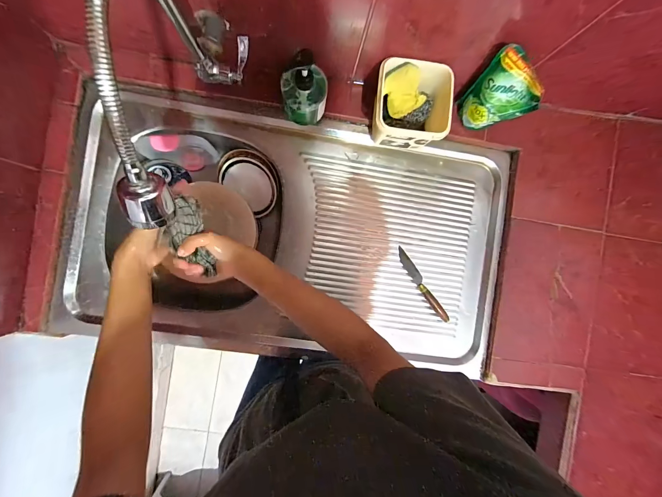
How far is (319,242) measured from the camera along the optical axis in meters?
0.614

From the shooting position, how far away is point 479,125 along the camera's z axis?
0.588 meters

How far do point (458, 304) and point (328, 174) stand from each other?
15.52 inches

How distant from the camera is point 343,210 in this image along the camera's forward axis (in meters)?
0.627

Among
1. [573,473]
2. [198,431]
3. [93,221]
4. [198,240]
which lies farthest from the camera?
[198,431]

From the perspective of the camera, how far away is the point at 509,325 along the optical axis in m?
0.721

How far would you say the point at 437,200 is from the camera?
2.182ft

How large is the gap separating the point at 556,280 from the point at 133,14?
96.7 centimetres

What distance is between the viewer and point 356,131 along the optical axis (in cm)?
62.0

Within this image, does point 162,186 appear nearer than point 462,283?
Yes

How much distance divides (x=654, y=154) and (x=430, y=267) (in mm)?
627

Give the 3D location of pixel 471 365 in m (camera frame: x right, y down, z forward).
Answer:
(0.307, 0.257, 0.648)

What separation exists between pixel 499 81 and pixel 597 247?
17.41 inches

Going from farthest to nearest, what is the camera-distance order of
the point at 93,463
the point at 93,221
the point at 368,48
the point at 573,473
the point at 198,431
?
1. the point at 198,431
2. the point at 573,473
3. the point at 93,221
4. the point at 368,48
5. the point at 93,463

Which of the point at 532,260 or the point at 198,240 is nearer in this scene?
the point at 198,240

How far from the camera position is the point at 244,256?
432 millimetres

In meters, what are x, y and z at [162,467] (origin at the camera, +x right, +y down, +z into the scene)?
(-0.679, 0.880, 1.194)

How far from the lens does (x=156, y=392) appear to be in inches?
46.11

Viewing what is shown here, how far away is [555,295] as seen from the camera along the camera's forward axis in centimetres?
64.6

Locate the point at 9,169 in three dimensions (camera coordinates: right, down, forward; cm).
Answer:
(-54.8, -13.4, 50.5)

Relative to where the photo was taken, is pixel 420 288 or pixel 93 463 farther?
pixel 420 288

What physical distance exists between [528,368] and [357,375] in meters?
0.559

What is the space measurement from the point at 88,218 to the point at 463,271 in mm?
772
